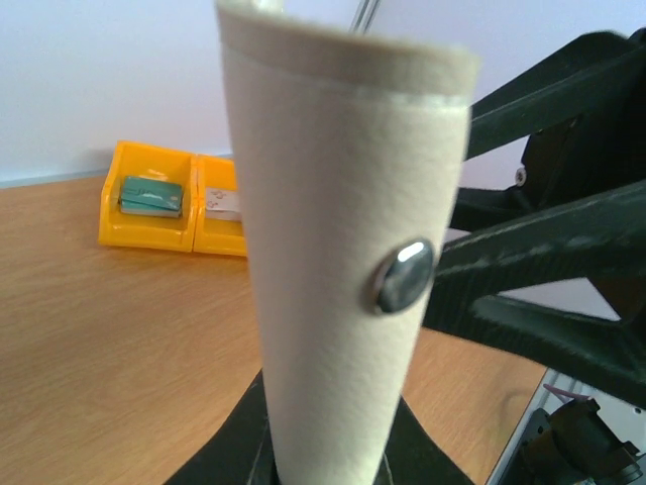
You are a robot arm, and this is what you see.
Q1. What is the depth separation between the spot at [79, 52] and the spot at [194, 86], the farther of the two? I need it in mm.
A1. 156 mm.

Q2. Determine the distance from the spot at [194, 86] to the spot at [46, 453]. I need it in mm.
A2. 567 mm.

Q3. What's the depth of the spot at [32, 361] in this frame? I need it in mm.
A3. 404 mm.

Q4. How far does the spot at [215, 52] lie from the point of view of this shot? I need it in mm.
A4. 669 mm.

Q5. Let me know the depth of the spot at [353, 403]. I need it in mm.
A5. 52 mm.

